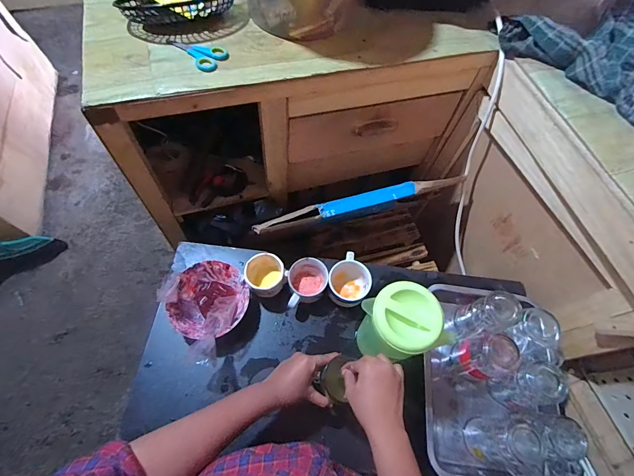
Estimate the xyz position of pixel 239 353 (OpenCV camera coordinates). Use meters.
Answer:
(-0.153, 0.228, 0.670)

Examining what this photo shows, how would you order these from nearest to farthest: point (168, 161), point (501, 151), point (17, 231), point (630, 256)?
point (630, 256), point (501, 151), point (168, 161), point (17, 231)

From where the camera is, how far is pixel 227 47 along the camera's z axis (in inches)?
24.79

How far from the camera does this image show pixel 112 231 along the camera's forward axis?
5.367ft

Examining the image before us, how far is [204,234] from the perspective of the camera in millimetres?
951

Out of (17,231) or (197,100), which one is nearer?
(197,100)

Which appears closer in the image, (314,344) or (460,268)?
(314,344)

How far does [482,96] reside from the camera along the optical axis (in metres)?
0.769

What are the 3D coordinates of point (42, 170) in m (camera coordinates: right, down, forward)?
(-1.419, -0.350, 1.748)

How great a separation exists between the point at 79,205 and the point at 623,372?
2132 mm

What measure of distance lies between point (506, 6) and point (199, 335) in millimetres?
1012

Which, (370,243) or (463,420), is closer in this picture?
(463,420)

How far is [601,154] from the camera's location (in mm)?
562

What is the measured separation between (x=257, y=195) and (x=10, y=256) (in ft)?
4.455

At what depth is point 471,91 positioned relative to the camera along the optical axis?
77.1cm

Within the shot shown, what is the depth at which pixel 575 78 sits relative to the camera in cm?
65.1

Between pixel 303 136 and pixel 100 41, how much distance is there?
0.410 metres

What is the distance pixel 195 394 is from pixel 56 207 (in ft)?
5.184

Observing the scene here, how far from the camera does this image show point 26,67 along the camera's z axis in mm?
1836

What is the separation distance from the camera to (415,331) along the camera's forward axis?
0.513m

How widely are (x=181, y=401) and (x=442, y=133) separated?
0.861 metres

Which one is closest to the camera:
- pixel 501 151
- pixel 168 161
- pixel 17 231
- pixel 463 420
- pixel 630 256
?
pixel 630 256

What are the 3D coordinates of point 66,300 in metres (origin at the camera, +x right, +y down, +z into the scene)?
(-1.105, 0.276, 1.497)
